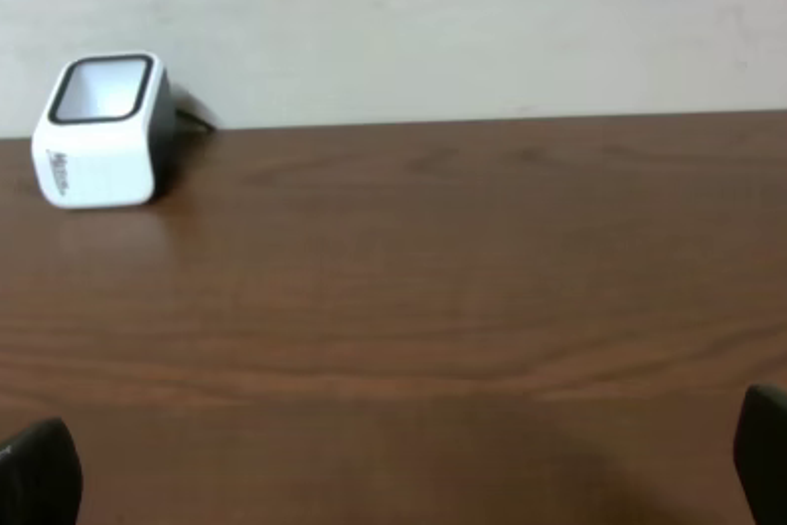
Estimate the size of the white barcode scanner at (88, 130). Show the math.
Physical size: about 10.1 cm
Endpoints: (36, 130), (173, 130)
Apparent size = 173 - 36 = 137 px
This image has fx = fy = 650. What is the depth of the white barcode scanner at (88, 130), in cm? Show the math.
Distance from the camera = focal length * physical size / apparent size = 650 * 10.1 / 137 = 47.9 cm
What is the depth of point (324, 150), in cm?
56.4
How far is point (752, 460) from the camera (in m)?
0.090
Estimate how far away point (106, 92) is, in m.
0.508
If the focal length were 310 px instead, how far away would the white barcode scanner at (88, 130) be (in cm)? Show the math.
Distance from the camera = focal length * physical size / apparent size = 310 * 10.1 / 137 = 22.9 cm
